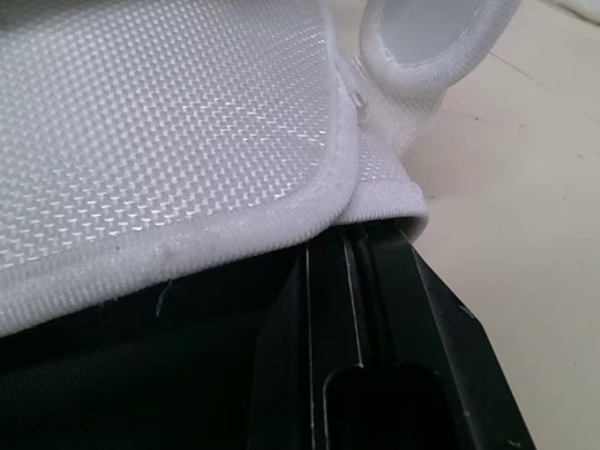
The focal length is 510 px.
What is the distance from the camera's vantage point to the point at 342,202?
0.074 metres

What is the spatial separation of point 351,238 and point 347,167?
0.44 inches

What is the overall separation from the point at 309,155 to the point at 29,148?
1.57 inches

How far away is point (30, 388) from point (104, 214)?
3.9 centimetres

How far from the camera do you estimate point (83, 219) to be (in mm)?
64

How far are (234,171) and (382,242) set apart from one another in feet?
0.077

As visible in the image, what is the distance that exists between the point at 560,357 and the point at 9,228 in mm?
109

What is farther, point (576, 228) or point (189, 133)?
point (576, 228)

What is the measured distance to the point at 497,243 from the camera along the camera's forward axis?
0.133 metres

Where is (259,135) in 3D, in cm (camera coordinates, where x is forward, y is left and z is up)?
(7.7, 0.6, 1.4)

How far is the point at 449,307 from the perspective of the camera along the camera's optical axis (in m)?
0.064

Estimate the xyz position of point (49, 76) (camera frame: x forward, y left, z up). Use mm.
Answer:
(75, 37, 22)

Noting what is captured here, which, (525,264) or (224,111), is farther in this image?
(525,264)

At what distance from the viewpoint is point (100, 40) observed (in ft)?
0.257

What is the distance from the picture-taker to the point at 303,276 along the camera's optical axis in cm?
7.0

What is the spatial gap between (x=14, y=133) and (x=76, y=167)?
0.011 m

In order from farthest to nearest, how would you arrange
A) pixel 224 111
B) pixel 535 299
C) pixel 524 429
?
pixel 535 299 > pixel 224 111 > pixel 524 429

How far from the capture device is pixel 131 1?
8.3cm

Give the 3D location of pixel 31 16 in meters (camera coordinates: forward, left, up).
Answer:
(0.079, 0.043, 0.033)

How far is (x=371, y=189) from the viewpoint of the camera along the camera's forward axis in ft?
0.261

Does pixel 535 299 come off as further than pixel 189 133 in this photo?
Yes

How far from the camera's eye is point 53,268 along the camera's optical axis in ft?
0.201

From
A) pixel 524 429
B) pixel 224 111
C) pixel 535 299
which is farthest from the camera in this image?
pixel 535 299
